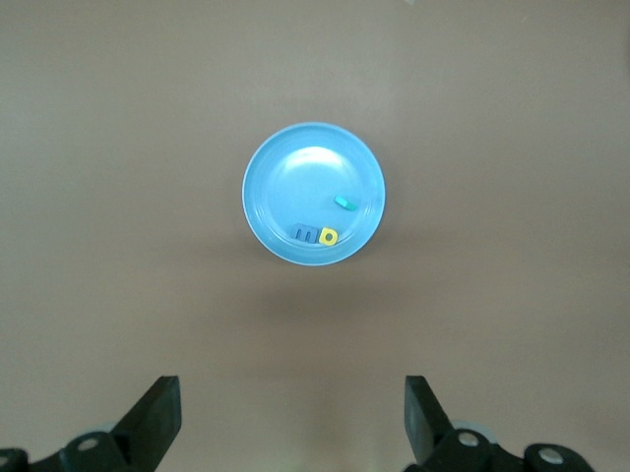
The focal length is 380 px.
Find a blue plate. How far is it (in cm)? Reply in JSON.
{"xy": [296, 177], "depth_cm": 53.9}
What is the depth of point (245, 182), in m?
0.523
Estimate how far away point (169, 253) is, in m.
0.571
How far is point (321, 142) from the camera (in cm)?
52.6
